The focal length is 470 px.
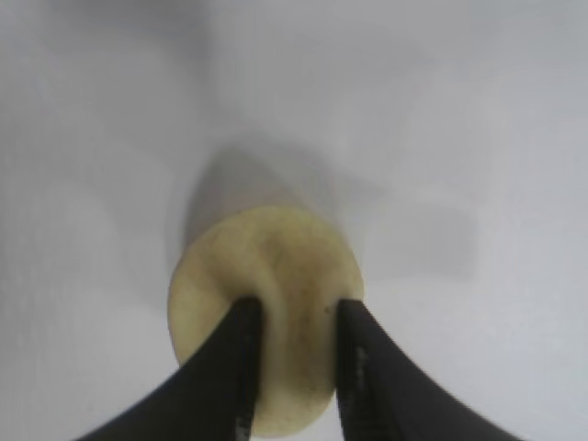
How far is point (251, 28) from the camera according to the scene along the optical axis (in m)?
0.149

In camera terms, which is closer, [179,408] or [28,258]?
[179,408]

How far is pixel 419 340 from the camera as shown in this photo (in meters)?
0.155

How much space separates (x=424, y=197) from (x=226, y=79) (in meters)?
0.074

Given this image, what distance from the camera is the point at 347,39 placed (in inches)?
5.77

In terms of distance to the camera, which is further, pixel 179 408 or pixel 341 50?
pixel 341 50

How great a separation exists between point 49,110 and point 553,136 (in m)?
0.161

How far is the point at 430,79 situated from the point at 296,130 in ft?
0.144

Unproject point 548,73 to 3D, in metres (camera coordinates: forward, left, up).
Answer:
(0.142, -0.075, 0.041)

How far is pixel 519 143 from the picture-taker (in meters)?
0.145

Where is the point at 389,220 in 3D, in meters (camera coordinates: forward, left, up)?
(0.152, -0.030, -0.003)

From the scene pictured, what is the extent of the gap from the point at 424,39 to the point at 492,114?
3.1 centimetres

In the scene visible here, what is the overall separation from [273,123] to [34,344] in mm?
116

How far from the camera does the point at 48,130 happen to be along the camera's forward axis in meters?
0.160

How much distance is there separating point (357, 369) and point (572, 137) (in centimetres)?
10.2

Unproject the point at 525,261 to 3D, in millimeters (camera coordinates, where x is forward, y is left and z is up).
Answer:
(149, -72, -16)

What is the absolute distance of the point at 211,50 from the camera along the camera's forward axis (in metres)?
0.151

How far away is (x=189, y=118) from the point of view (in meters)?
0.154

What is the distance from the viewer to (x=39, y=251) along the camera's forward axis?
16.5cm

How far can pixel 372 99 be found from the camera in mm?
148
